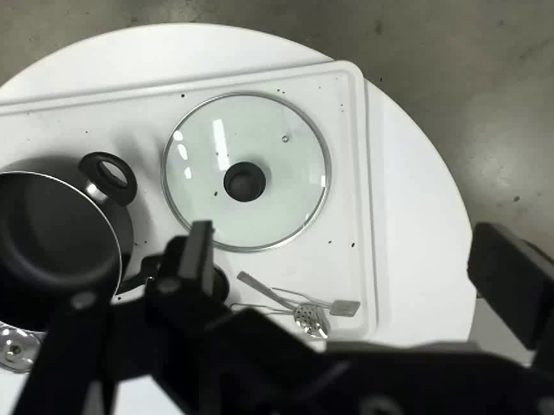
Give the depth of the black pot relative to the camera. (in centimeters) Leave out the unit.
75.2
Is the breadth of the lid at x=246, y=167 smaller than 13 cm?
No
